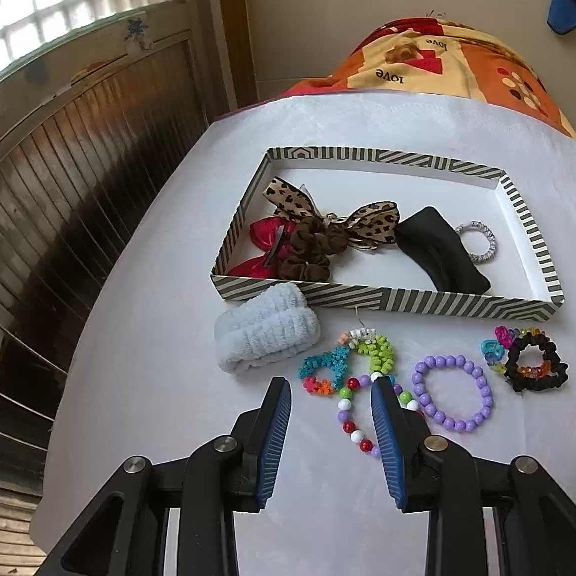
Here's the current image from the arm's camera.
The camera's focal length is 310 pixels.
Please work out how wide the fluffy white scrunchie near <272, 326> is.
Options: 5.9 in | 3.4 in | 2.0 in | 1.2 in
2.0 in
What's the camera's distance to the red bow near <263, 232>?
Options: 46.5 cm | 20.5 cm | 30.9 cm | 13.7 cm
30.9 cm
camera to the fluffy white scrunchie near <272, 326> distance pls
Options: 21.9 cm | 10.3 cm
21.9 cm
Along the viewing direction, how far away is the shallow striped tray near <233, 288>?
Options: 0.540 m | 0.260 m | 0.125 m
0.260 m
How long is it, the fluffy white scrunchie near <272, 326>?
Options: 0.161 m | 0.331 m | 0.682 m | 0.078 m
0.078 m
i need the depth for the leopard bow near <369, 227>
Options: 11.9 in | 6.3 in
11.9 in
